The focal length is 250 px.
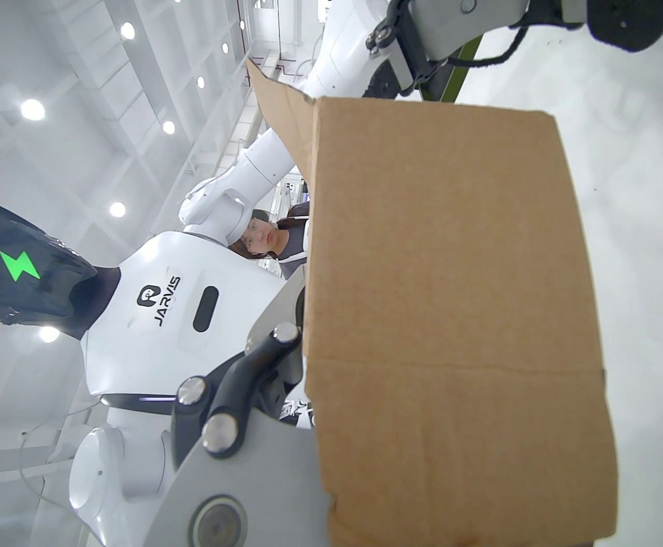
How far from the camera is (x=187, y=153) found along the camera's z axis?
5384mm

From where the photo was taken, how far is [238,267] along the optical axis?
0.423 metres

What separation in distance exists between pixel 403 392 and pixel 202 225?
52.8 cm

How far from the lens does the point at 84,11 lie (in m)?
2.915

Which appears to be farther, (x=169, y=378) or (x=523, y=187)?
(x=169, y=378)

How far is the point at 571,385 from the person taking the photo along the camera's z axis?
49 millimetres

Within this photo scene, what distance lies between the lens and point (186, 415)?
6.5cm

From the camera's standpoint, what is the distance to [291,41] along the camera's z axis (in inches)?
242.45

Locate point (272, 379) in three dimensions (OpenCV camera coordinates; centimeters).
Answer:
(-1.5, 3.6, 7.4)

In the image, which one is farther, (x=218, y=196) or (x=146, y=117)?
(x=146, y=117)

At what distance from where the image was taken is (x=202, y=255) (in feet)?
1.311

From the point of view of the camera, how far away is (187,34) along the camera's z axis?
463.0 cm

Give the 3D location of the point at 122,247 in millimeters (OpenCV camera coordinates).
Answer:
(-3418, -203, 4088)

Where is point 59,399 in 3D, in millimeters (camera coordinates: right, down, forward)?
(-3906, 2091, 3281)

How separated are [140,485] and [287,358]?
429mm

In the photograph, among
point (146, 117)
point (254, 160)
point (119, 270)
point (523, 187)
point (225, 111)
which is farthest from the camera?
point (225, 111)

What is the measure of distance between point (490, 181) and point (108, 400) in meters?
0.492

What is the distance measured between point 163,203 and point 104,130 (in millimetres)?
1463

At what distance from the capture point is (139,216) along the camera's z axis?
173.94 inches

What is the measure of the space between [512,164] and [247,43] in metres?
8.786

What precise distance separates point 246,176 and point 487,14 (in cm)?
44.8

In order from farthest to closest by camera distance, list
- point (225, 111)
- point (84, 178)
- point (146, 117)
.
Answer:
point (225, 111) > point (146, 117) > point (84, 178)
